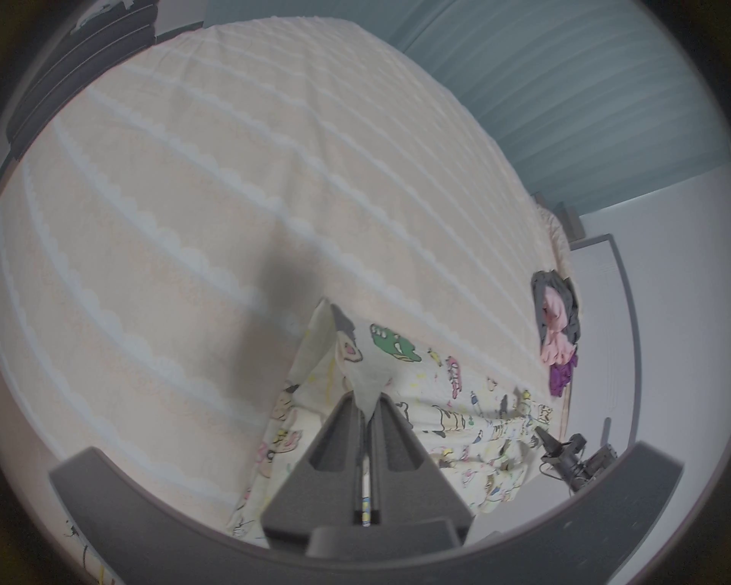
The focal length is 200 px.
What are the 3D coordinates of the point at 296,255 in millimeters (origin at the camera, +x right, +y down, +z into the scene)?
(-58, -32, 162)

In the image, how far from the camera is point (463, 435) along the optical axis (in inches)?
7.80

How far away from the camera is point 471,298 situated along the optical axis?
28.5 centimetres

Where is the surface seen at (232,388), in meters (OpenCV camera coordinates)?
(-0.095, 0.068, 0.117)

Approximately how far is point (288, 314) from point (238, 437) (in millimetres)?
104

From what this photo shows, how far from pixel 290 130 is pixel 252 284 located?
18.7cm

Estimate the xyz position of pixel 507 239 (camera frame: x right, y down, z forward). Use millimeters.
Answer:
(371, -140, 436)

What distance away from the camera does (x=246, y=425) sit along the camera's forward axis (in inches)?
4.53

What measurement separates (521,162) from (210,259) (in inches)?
66.88

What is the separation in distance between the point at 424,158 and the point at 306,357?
1.198 ft

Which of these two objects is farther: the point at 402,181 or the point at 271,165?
the point at 402,181

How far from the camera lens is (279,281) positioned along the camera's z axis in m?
0.150

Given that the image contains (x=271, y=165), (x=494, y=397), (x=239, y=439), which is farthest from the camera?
(x=494, y=397)

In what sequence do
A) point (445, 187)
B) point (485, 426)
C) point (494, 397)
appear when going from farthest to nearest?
point (445, 187)
point (494, 397)
point (485, 426)

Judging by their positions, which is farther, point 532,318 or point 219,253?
point 532,318

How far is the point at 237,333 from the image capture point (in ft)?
0.417

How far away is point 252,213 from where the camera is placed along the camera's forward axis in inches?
5.79

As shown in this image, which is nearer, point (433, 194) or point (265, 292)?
point (265, 292)

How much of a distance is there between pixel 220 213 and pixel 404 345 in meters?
0.205

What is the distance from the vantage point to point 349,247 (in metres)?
0.191

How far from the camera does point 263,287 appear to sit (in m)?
0.143

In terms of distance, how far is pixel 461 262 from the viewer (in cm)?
28.9

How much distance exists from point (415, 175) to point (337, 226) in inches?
7.24
